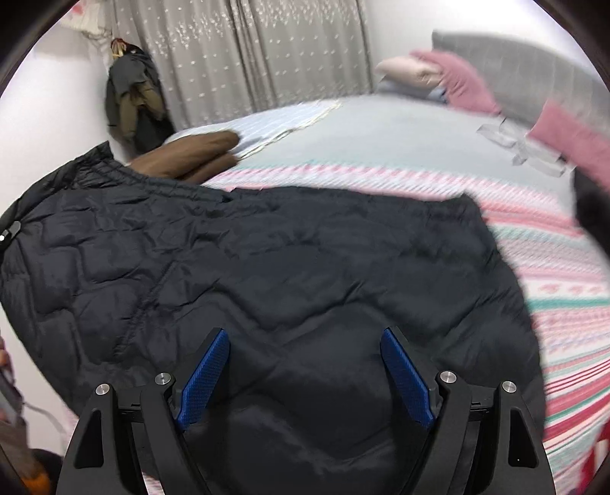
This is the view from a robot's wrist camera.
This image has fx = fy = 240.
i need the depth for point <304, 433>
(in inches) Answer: About 3.8 in
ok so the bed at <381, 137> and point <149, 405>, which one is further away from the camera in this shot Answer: The bed at <381, 137>
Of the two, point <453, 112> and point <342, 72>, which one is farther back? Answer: Point <342, 72>
